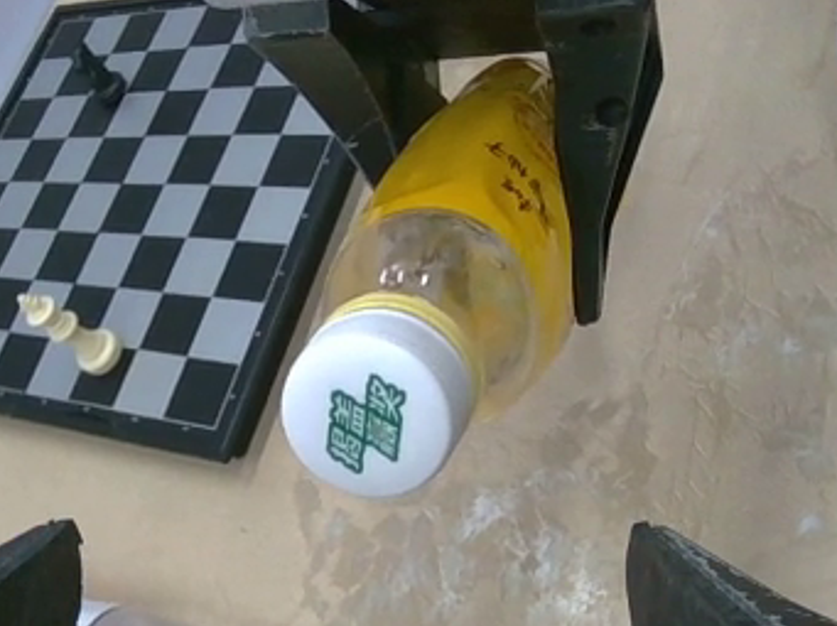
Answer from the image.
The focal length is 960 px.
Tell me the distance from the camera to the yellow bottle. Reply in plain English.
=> The yellow bottle is at a depth of 17.8 cm.
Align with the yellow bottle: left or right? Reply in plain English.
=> To bring the tool in line with the yellow bottle, nudge it right.
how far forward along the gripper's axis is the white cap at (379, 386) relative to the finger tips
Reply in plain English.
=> For the fingertips to be even with the white cap at (379, 386), the arm must advance 2.3 cm.
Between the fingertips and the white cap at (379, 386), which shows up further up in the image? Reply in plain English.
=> In the image, the white cap at (379, 386) appears further up.
